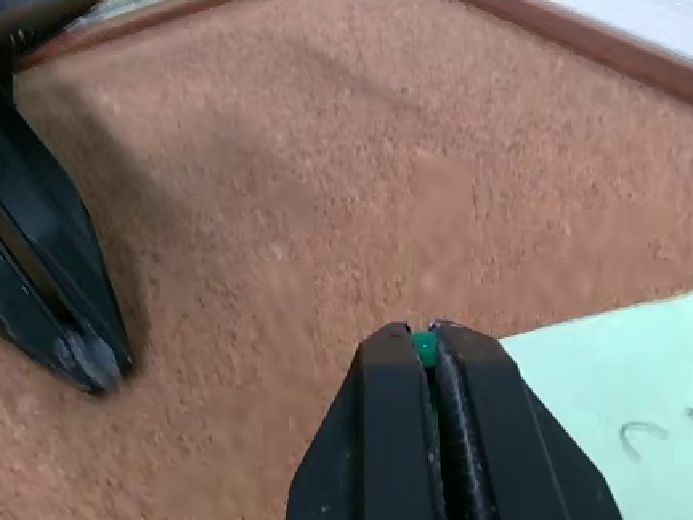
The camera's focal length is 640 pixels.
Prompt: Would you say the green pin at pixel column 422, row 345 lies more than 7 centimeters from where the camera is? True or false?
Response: true

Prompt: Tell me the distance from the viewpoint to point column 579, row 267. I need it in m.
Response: 0.133 meters

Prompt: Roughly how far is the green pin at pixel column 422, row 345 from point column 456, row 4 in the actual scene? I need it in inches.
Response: 7.2 inches

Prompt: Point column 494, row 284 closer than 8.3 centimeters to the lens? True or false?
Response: false

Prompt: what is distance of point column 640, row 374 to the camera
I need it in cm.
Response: 11.1 centimeters

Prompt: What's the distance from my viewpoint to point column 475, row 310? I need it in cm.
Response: 12.7 centimeters

